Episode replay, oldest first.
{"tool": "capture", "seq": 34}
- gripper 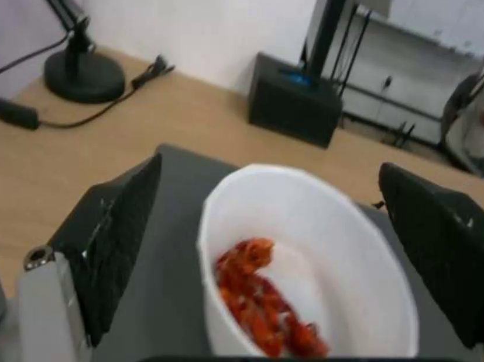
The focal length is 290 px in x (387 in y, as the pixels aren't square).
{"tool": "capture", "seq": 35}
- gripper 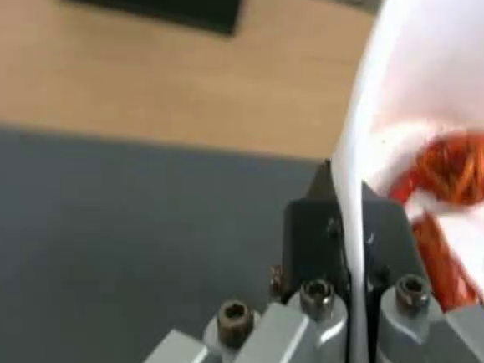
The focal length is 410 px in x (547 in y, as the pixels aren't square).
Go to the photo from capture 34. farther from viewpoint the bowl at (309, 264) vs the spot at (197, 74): The spot at (197, 74)
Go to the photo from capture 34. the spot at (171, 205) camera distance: 446 mm
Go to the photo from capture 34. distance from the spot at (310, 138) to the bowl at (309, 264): 345 mm
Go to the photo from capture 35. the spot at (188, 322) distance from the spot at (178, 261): 45 mm
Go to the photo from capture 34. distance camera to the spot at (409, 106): 3251 mm
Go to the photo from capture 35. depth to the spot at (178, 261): 378 mm
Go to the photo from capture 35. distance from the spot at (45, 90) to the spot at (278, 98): 254 mm
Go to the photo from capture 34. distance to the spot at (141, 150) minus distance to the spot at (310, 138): -173 mm
